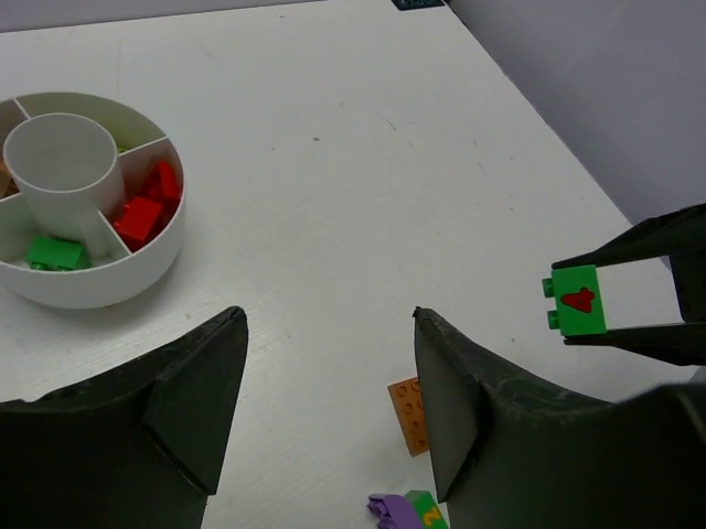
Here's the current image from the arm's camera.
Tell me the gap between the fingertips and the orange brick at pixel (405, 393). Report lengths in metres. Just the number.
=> 0.273
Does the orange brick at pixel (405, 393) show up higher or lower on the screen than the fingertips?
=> lower
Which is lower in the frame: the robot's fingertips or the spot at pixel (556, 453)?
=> the spot at pixel (556, 453)
